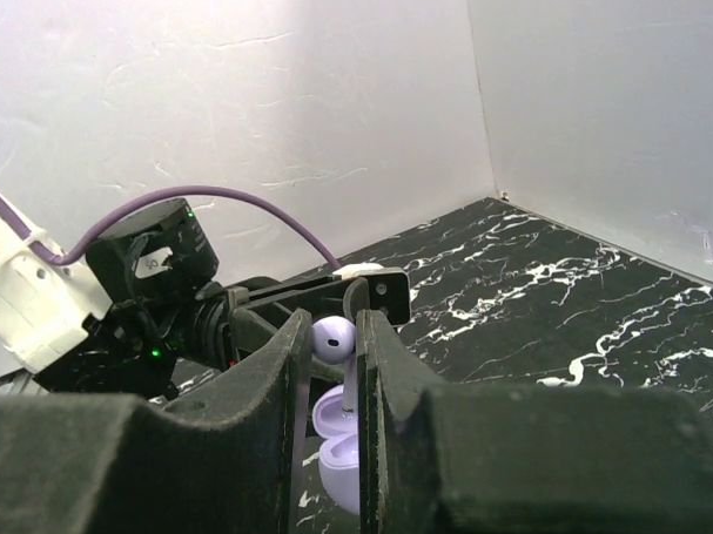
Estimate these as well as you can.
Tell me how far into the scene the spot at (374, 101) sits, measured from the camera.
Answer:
around 68.5 centimetres
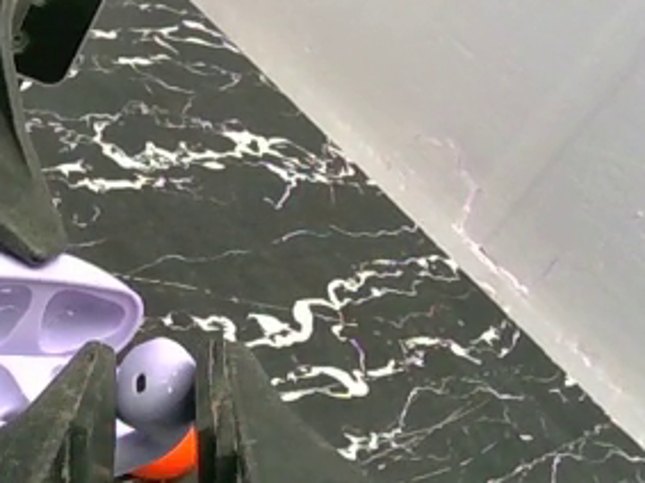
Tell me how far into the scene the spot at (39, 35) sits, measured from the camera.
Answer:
around 29.0 centimetres
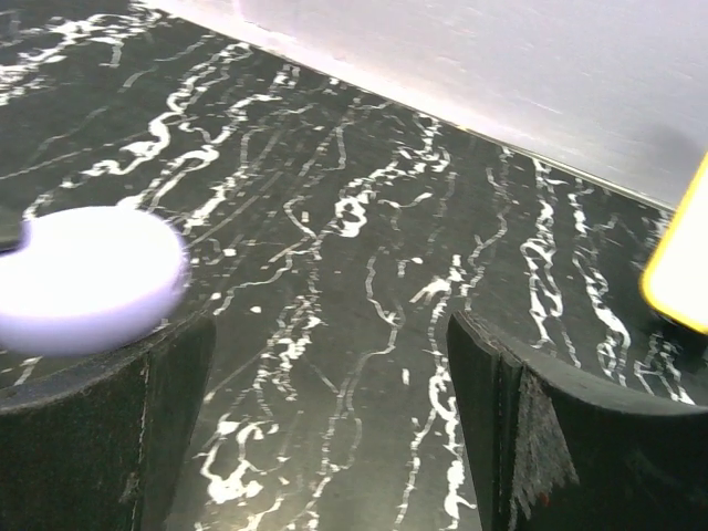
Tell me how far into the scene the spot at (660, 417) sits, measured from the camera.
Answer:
around 4.9 centimetres
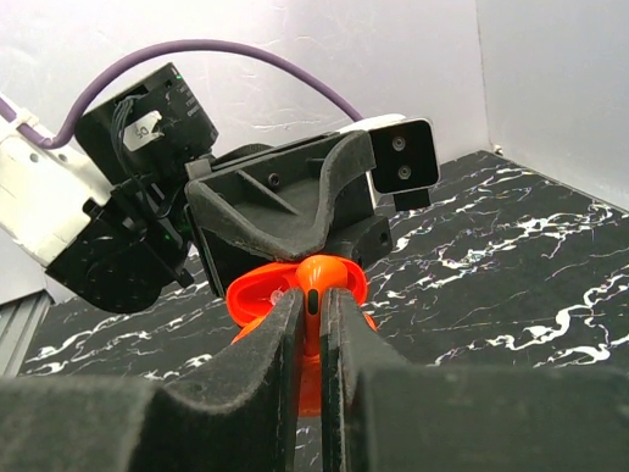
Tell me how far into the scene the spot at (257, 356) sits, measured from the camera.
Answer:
around 8.9 centimetres
